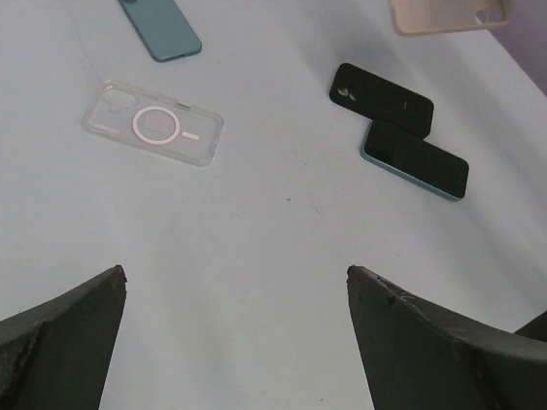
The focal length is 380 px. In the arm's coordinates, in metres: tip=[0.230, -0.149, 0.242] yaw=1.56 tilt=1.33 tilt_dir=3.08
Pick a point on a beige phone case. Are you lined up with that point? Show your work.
Beige phone case: at (418, 14)
Spot straight below the gripper: (190, 353)
Gap right in the picture ≈ 0.236 m
Gap up in the picture ≈ 0.367 m
Picture right, in the arm's axes = (cos(yaw), sin(yaw)) = (cos(1.56), sin(1.56)) = (0.011, 1.000)
Picture up, in the arm's axes = (-sin(yaw), cos(yaw)) = (-1.000, 0.011)
Move = gap right * picture right + gap up * picture up = 0.236 * (0.011, 1.000) + 0.367 * (-1.000, 0.011) = (-0.364, 0.240) m
Goal = tip + move = (0.230, -0.149) + (-0.364, 0.240) = (-0.134, 0.091) m
Length of the move = sqrt((-0.364)^2 + 0.240^2) = 0.436 m
Lined up (within 0.02 m)? 0.436 >= 0.02, so no
